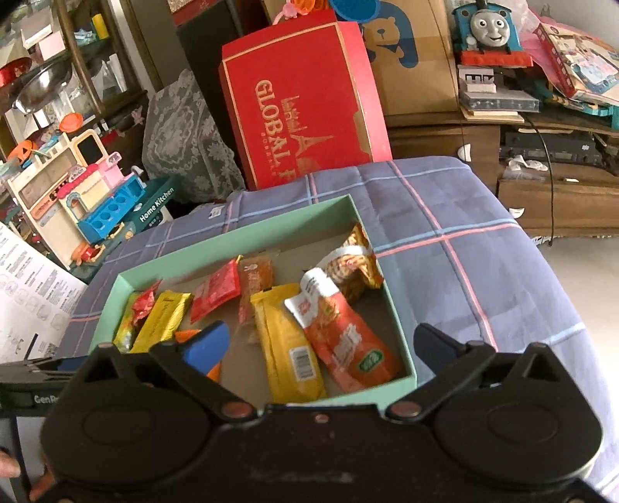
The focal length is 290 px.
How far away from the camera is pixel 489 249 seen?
302 mm

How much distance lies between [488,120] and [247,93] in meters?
0.56

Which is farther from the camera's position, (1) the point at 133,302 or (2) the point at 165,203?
(2) the point at 165,203

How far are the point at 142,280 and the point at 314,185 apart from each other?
33.9 cm

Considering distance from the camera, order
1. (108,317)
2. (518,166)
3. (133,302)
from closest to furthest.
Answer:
(108,317) → (133,302) → (518,166)

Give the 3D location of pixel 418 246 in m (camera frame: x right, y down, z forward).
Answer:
(0.118, -0.010, 0.332)

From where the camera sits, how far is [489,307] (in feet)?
0.82

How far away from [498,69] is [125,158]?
1.41 m

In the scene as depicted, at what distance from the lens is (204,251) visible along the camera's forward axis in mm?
377

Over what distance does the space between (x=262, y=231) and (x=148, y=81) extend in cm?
135.4

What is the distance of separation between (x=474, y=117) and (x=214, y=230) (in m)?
0.61

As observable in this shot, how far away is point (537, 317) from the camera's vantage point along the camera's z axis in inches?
8.86

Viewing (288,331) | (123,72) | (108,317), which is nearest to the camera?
(288,331)

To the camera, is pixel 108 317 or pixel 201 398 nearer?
pixel 201 398

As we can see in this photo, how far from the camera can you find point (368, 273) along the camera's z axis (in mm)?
251

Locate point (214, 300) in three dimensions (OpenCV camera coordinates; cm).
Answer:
(-12.5, 5.3, 32.0)

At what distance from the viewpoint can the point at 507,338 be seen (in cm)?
22.2

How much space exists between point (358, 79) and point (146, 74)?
3.998 ft

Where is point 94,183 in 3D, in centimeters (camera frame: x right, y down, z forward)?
(-81.0, -25.6, 77.4)

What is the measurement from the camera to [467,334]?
23.8 cm

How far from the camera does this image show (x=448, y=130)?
1.926ft

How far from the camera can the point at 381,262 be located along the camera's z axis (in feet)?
1.09

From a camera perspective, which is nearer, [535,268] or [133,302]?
[535,268]
